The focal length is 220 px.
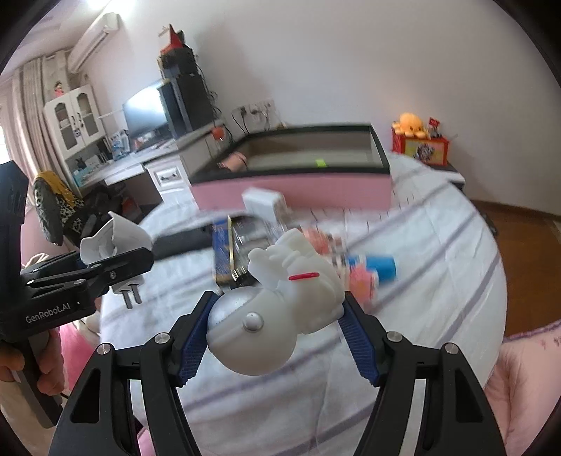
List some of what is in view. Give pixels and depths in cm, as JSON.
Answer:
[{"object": "blue-and-yellow box", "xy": [228, 253], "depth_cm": 21.2}, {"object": "silver helmet", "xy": [242, 316], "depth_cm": 8.7}]

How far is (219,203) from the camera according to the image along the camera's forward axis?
1.009 ft

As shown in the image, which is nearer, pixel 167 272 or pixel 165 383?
pixel 165 383

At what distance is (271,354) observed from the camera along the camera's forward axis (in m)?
0.085

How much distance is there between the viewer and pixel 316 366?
4.97 inches

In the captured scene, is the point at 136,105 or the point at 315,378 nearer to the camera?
the point at 315,378

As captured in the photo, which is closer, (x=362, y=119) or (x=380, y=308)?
(x=380, y=308)

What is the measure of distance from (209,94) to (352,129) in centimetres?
127.1

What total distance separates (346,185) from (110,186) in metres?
2.310

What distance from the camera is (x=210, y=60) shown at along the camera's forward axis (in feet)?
3.298

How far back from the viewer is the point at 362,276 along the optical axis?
14.3cm

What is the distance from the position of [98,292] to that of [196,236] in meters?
0.167

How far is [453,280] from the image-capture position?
5.61 inches

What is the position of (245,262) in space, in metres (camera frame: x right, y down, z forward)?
(-0.030, 0.022, 0.214)

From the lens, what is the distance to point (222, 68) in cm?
104.0

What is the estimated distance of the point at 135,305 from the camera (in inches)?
7.75

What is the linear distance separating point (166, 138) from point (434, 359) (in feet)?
5.227

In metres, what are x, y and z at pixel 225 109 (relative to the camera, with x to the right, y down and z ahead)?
(-0.338, -0.888, 1.244)
